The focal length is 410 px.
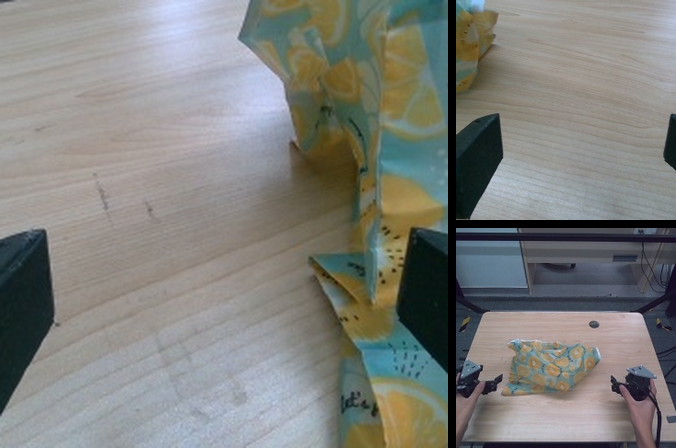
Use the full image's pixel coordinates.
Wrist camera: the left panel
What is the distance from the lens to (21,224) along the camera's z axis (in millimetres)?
195

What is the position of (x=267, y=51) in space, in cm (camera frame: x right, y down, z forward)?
(2.1, -8.4, 19.9)

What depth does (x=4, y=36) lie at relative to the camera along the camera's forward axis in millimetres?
317

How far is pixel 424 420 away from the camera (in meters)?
0.14

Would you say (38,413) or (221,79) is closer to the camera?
(38,413)

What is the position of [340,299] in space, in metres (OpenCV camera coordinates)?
(0.049, 0.032, 0.177)

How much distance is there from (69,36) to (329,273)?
28.4 cm

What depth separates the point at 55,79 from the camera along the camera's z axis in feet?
0.92

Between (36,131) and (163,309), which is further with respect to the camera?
(36,131)

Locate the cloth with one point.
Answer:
(437, 120)

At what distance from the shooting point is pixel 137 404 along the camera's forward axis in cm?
14.8

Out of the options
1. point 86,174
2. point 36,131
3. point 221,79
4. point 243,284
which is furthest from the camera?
point 221,79

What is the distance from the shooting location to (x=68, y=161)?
22.8 centimetres

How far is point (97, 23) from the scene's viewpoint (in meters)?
0.34

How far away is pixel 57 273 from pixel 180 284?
5.7 centimetres

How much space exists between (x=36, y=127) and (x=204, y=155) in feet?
0.36

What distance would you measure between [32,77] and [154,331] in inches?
8.65

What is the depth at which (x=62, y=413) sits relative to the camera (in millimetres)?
143
